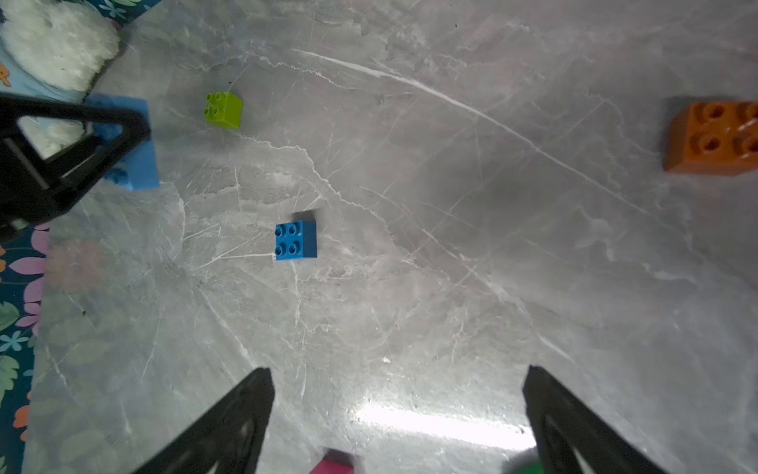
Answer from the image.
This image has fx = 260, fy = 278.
(1) Which direction, left or right, would the blue brick @ <296, 234> need to go to end up on the other side of the orange brick @ <698, 149> as seen by the camera? Return JSON.
Solution: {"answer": "right"}
(2) Under the rule 'ignore the blue brick @ <296, 234> unless it is the farther of it and the orange brick @ <698, 149> from the lens', is the blue brick @ <296, 234> ignored? Return JSON.
Solution: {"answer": "no"}
(3) If we keep only the pixel columns to the right of the blue brick @ <296, 234>'s center, is the orange brick @ <698, 149>'s center kept? Return JSON.
Solution: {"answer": "yes"}
